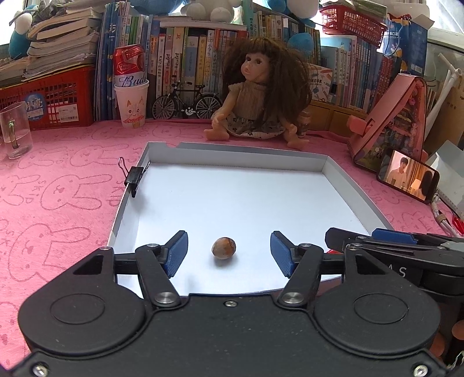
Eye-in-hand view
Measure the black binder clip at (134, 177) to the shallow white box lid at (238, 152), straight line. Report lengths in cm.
around 16.1 centimeters
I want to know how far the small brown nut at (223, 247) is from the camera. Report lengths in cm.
around 18.1 centimeters
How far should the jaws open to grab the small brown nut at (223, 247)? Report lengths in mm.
around 22 millimeters
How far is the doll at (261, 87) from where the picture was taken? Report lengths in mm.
around 406 millimeters
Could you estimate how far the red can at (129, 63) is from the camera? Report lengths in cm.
around 33.9 centimeters
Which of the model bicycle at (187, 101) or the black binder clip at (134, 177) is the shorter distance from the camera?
the black binder clip
